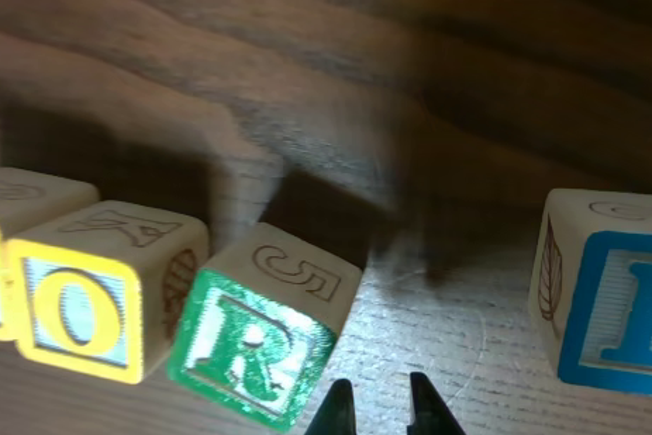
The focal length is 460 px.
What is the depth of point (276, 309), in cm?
8.7
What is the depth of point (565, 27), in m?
0.090
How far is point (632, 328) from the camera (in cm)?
7.8
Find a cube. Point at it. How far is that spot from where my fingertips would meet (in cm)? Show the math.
Where the fingertips would meet: at (367, 416), depth ~ 9.5 cm
Cube: at (106, 263), depth ~ 9.0 cm
Forward = object depth - fingertip depth = 9.0 - 9.5 = -0.5 cm
Right of the fingertips ~ -5.2 cm
Down from the fingertips ~ -3.2 cm
Total distance = sqrt(forward**2 + right**2 + down**2) = sqrt((-0.5)**2 + (-5.2)**2 + (-3.2)**2) = 6.1 cm
